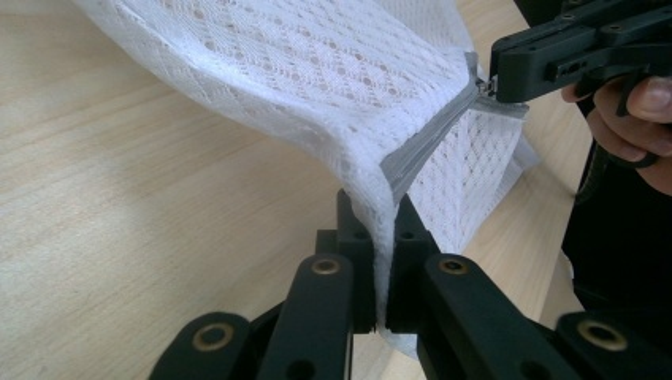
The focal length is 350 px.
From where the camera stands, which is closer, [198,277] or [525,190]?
[198,277]

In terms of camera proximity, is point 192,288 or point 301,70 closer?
point 192,288

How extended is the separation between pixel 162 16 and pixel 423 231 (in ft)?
0.357

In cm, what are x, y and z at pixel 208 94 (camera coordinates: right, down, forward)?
(-3.8, -2.9, 10.3)

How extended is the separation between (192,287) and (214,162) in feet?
0.160

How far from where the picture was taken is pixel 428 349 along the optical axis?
0.073 m

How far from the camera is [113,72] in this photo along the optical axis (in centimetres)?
12.6

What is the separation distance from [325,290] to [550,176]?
1.235 ft

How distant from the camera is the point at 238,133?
0.485 feet

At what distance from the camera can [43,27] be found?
117 millimetres

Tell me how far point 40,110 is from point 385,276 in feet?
0.391

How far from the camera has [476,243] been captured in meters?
0.234

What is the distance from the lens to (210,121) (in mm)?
142

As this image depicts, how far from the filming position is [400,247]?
3.08 inches

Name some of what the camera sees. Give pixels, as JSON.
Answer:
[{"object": "grey zipper", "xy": [420, 146]}]

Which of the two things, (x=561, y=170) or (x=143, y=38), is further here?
(x=561, y=170)

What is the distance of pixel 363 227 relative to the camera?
0.280 feet

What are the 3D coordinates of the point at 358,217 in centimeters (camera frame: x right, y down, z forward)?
(0.6, 0.7, 8.8)
